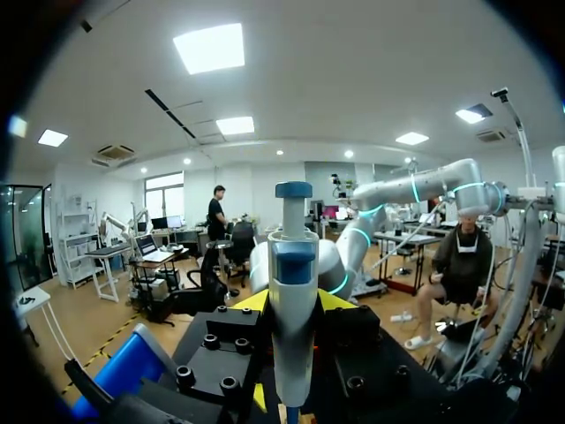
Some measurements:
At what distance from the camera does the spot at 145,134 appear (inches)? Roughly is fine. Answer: 87 inches
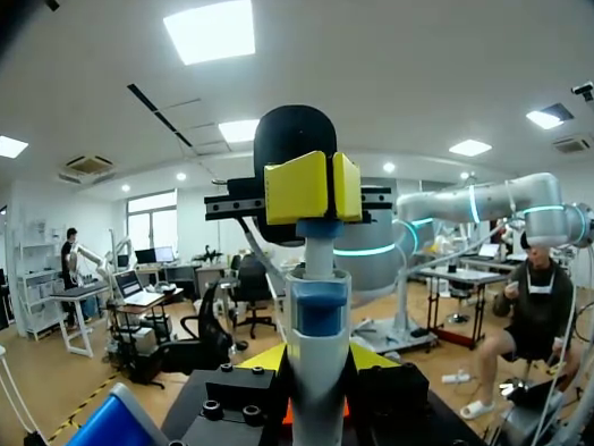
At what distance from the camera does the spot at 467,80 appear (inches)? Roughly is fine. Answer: 64 inches
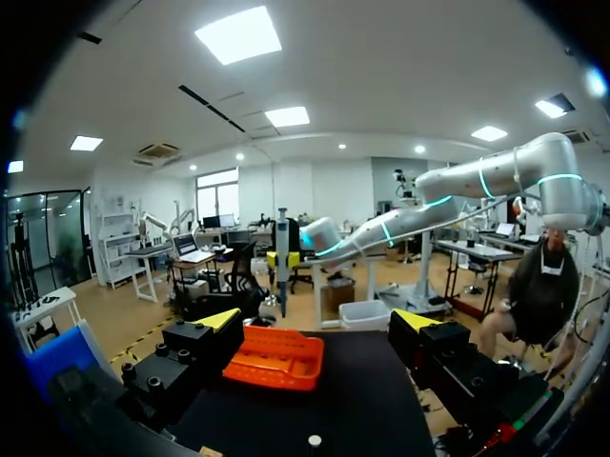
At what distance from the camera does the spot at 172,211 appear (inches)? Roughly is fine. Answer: 184 inches
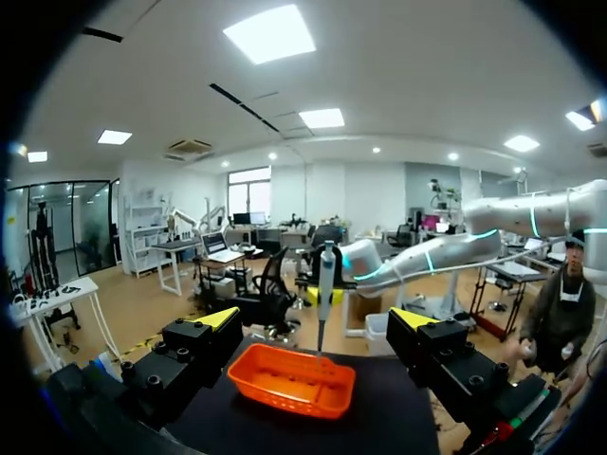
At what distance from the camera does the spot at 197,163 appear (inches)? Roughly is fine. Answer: 162 inches
